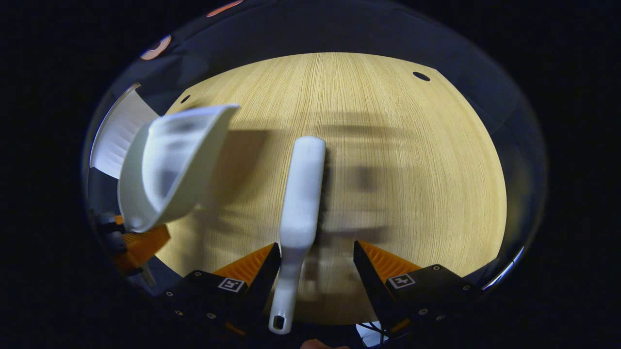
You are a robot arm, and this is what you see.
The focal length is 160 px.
Q1. For this image, determine the depth of the wooden desktop seen at (387, 145). [mm] Roughly is fine. Answer in a sentence. Answer 'absent' if you can't see it.
A1. Seen from the camera, the wooden desktop seen at (387, 145) lies at a depth of 193 millimeters.

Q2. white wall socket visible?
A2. No.

Q3. Estimate the real-world distance between the point at (353, 229) and the point at (241, 221). [mm] Roughly is fine. Answer in a sentence.
A3. The real-world distance between the point at (353, 229) and the point at (241, 221) is approximately 144 millimeters.

Q4. From the camera, how far is the point at (225, 260) in mm? Roughly is fine. Tell me briefly.
A4. The depth of the point at (225, 260) is 169 millimeters.

